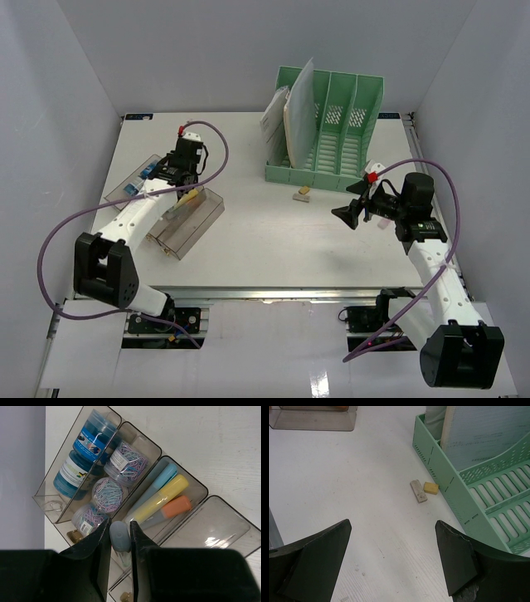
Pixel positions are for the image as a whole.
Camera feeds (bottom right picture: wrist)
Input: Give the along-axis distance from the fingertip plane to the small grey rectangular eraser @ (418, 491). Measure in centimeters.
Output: Around 17.1 centimeters forward.
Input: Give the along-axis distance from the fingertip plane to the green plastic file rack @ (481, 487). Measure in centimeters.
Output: Around 19.1 centimeters forward.
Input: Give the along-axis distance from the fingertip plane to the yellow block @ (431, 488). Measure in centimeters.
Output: Around 17.7 centimeters forward.
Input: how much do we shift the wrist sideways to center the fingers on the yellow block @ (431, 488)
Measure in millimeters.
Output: Looks like 76 millimeters to the right.
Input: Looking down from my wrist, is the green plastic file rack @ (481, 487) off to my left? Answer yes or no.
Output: No.
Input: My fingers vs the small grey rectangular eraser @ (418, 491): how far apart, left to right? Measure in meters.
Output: 0.046 meters to the right, approximately.
